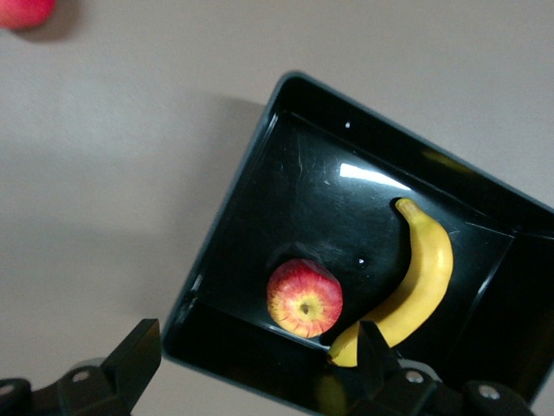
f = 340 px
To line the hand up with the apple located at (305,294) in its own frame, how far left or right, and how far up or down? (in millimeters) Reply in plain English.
The in-plane displacement from the gripper axis to the apple located at (305,294) amounts to 33 millimeters to the right and 23 millimeters down.
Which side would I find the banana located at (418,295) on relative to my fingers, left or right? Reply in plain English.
The banana located at (418,295) is positioned to the gripper's right.
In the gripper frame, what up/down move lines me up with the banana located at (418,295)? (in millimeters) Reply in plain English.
The TCP, moving up or down in the tool frame to center on the banana located at (418,295), needs to go 36 millimeters down.
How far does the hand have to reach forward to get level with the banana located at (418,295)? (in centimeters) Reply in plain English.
The forward offset of the banana located at (418,295) from the gripper's fingertips along the approach axis is 16.8 centimeters.
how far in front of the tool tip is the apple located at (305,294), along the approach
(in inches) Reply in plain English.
In the pointing direction, the distance still to close between the jaws and the apple located at (305,294) is 5.3 inches.
